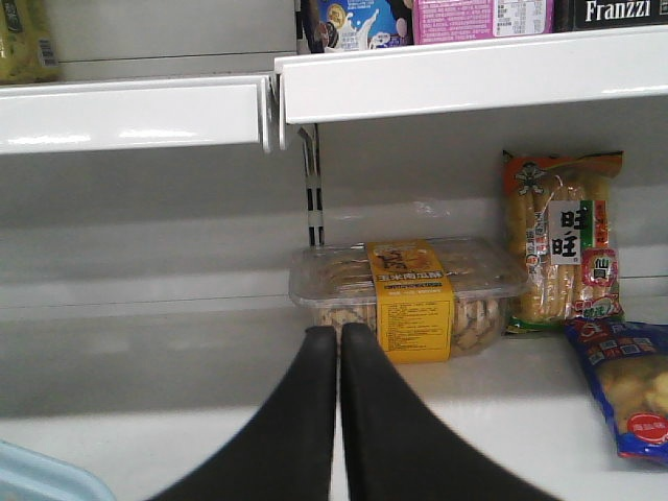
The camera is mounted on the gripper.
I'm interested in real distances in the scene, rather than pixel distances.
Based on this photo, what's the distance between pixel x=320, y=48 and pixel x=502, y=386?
Close to 35.5 cm.

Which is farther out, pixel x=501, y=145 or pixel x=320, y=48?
Probably pixel x=501, y=145.

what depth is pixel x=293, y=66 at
I'd estimate 23.5 cm.

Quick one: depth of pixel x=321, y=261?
The depth is 58.9 cm.

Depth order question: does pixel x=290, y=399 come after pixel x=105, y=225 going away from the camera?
no

